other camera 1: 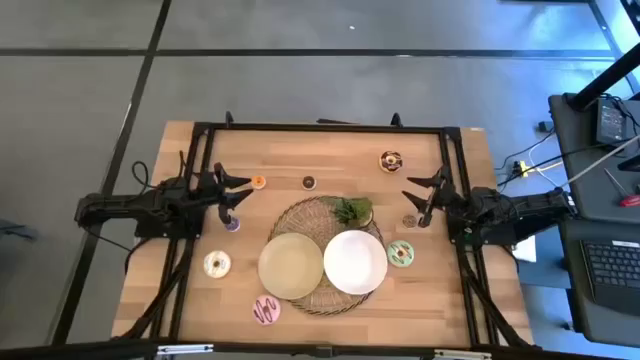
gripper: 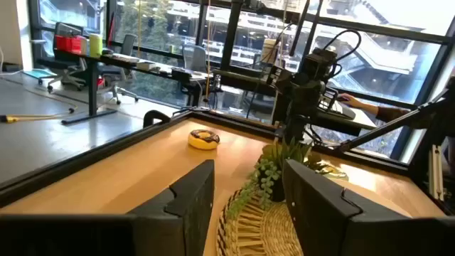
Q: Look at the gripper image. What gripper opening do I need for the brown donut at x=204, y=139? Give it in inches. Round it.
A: 3 inches.
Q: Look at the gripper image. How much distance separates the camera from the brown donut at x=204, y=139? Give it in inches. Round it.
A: 24 inches.
